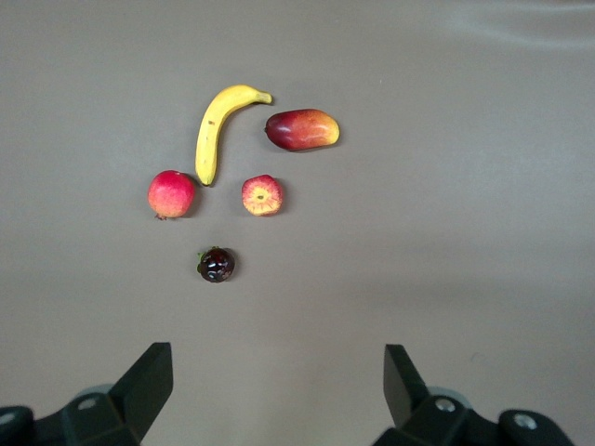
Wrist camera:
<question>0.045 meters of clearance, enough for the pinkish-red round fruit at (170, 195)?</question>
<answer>No</answer>
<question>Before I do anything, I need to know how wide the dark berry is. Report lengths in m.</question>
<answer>0.060 meters</answer>
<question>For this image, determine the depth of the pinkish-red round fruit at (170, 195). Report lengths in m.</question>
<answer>0.586 meters</answer>
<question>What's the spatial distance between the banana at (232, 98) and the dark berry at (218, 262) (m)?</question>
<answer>0.280 meters</answer>
